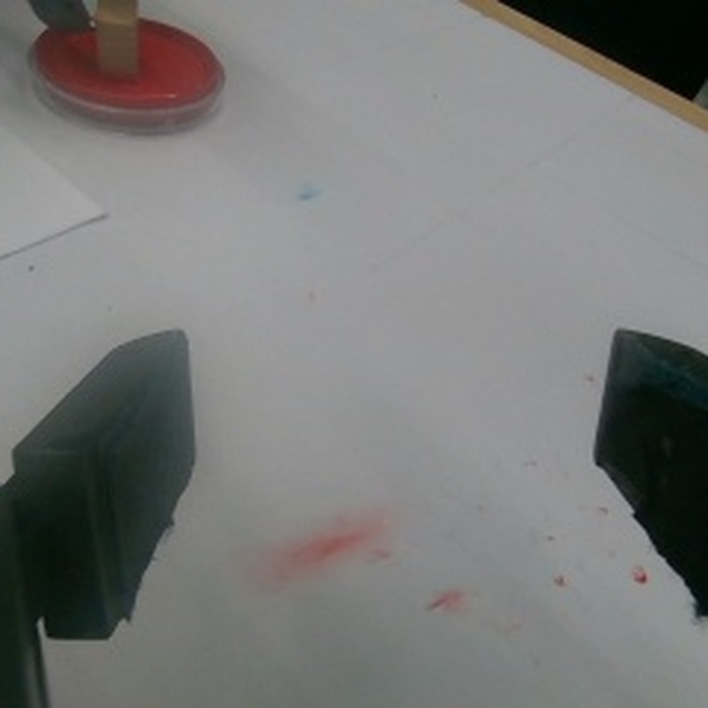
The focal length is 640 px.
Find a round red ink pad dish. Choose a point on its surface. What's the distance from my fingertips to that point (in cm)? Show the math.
Where the fingertips would meet: at (397, 391), depth ≈ 11.2 cm
Round red ink pad dish: at (154, 101), depth ≈ 25.7 cm
Ahead = object depth − fingertip depth = 25.7 − 11.2 = 14.5 cm
Right of the fingertips ≈ -8.6 cm
Down from the fingertips ≈ -10.8 cm
Total distance = √(ahead² + right² + down²) = √(14.5² + (-8.6)² + (-10.8)²) = 20.0 cm
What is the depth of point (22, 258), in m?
0.205
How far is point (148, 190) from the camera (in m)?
0.240
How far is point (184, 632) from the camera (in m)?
0.142
